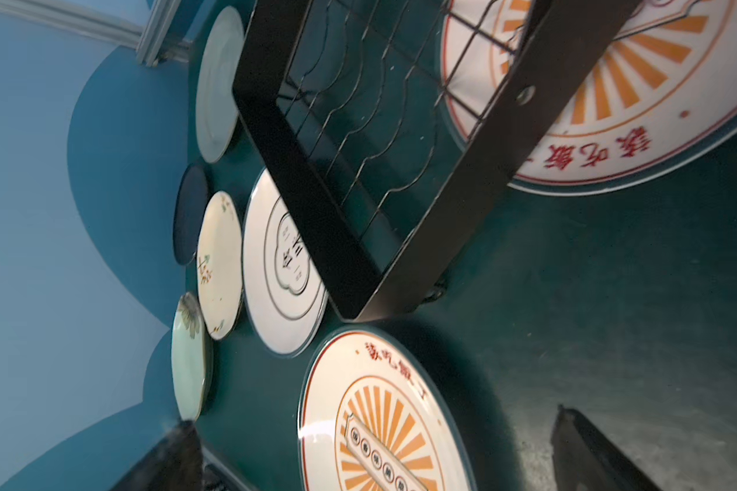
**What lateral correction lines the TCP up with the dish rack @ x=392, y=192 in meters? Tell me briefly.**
For the dish rack @ x=392, y=192: 0.023 m to the right.

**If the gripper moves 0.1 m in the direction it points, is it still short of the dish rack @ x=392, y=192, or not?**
yes

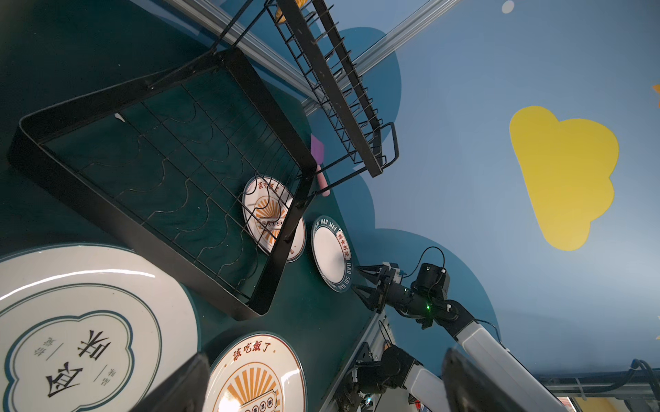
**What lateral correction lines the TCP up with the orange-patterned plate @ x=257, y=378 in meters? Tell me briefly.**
For the orange-patterned plate @ x=257, y=378: 0.098 m to the left.

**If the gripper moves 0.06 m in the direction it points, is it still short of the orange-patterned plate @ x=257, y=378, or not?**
yes

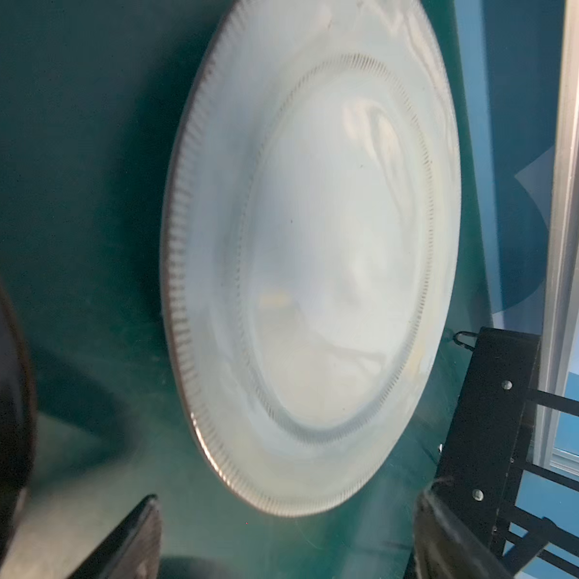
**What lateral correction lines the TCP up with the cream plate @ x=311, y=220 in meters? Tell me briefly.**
For the cream plate @ x=311, y=220: 0.012 m to the right.

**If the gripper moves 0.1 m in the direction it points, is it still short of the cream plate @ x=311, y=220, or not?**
no

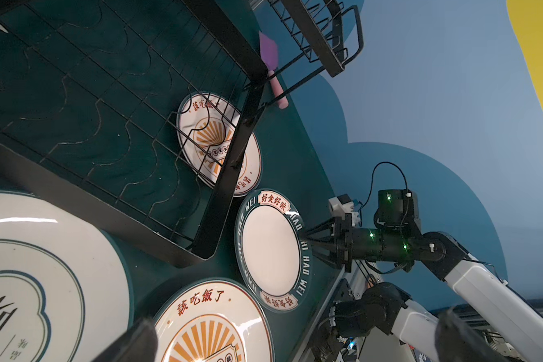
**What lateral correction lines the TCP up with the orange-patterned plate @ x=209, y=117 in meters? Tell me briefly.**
For the orange-patterned plate @ x=209, y=117: 0.139 m to the left.

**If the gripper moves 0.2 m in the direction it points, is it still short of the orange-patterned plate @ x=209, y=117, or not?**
yes

